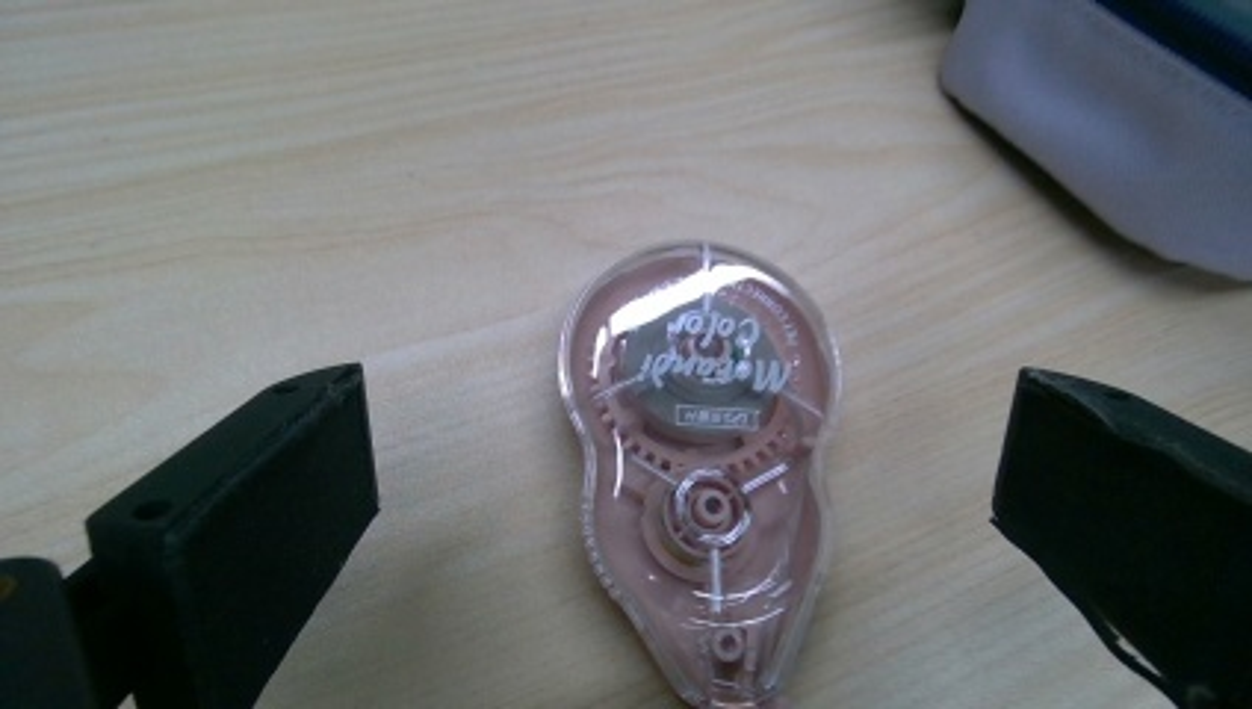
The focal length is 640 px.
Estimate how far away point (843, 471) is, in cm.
12.1
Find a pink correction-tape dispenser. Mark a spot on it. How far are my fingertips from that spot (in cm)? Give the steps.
Where the fingertips would meet: pixel (680, 397), depth ≈ 11.4 cm
Pink correction-tape dispenser: pixel (698, 347), depth ≈ 11.1 cm
Forward = object depth - fingertip depth = 11.1 - 11.4 = -0.3 cm
Right of the fingertips ≈ 0.3 cm
Down from the fingertips ≈ -0.9 cm
Straight-line distance = √(forward² + right² + down²) = √((-0.3)² + 0.3² + (-0.9)²) = 1.0 cm
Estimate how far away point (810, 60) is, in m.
0.18
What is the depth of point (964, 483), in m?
0.12
